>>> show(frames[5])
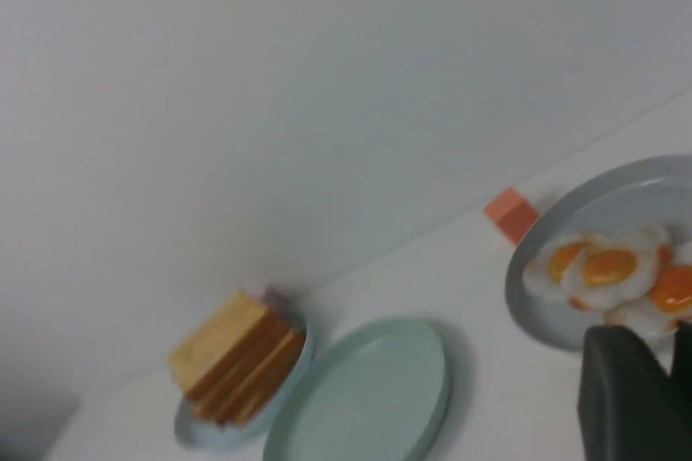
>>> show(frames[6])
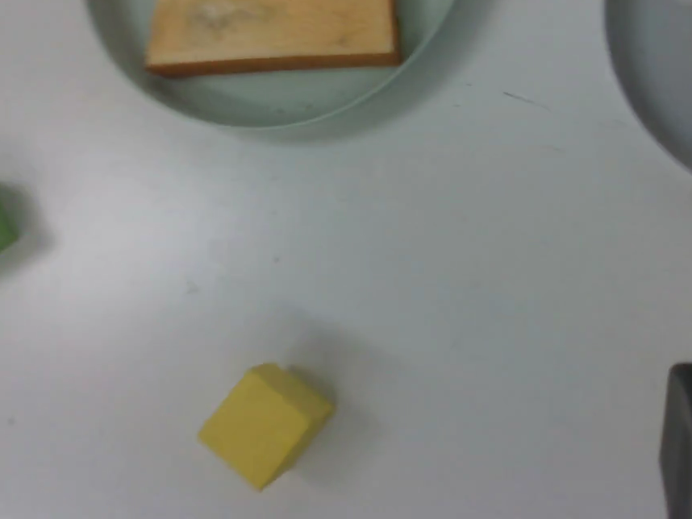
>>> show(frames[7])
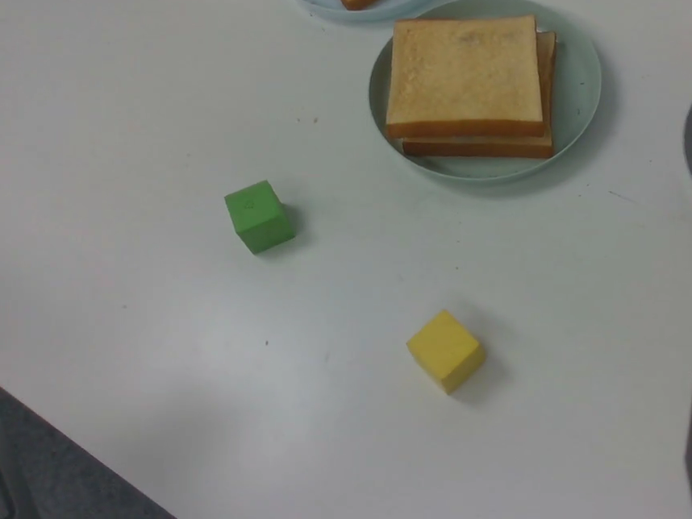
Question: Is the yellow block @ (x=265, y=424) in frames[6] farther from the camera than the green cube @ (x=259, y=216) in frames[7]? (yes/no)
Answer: no

